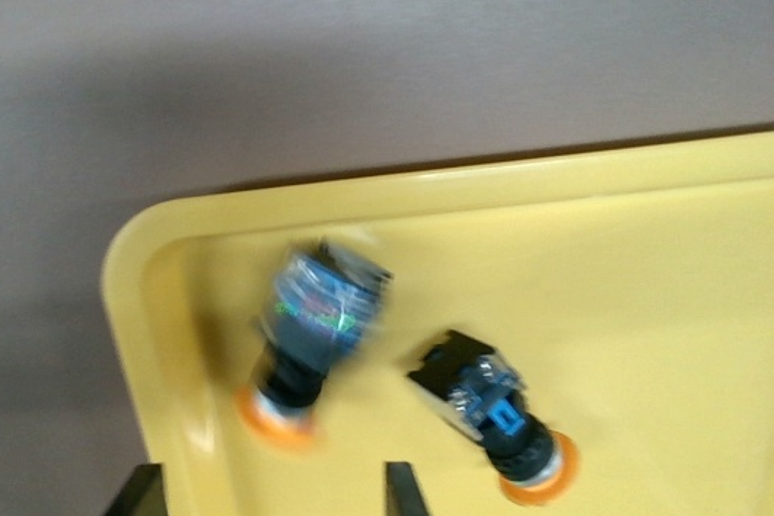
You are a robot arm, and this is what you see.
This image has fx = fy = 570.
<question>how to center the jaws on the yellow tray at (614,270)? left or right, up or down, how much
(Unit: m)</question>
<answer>0.140 to the right / 0.055 up</answer>
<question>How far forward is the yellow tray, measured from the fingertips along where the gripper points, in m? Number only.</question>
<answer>0.079</answer>
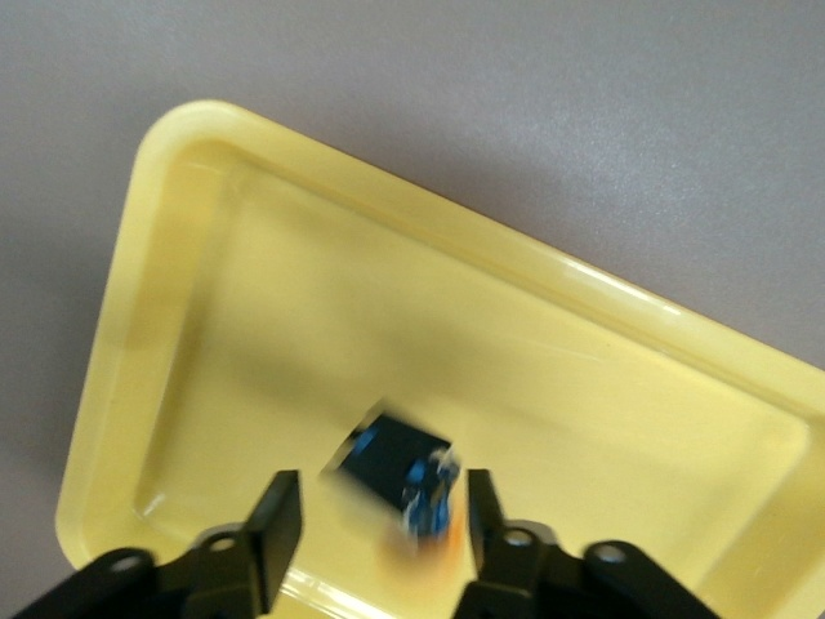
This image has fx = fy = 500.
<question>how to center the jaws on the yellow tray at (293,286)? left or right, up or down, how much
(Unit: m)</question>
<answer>0.046 to the left / 0.063 up</answer>
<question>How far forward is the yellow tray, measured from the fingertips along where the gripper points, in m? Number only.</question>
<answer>0.079</answer>
